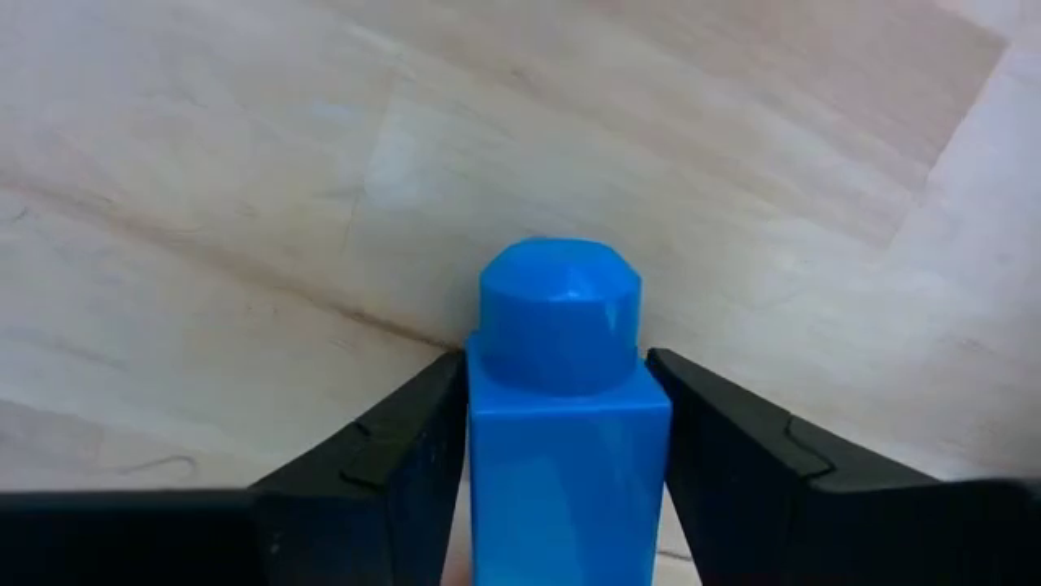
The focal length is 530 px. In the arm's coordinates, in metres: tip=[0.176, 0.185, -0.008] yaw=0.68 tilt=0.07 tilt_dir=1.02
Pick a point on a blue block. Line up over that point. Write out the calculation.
Blue block: at (570, 401)
Spot straight below the gripper: (570, 381)
Offset right in the image ≈ -0.004 m
Offset up in the image ≈ 0.011 m (measured parallel to the ground, though from here the point appears below the landing spot)
Image right, in the arm's axes = (cos(yaw), sin(yaw)) = (cos(0.68), sin(0.68)) = (0.778, 0.629)
Image up, in the arm's axes = (-sin(yaw), cos(yaw)) = (-0.629, 0.778)
Move = offset right · image right + offset up · image up = -0.004 · (0.778, 0.629) + 0.011 · (-0.629, 0.778) = (-0.010, 0.006) m
Target = tip + move = (0.176, 0.185) + (-0.010, 0.006) = (0.166, 0.191) m
Length of the move = √((-0.010)² + 0.006²) = 0.012 m
Lined up before moving (within 0.02 m)? 0.012 < 0.02, so yes
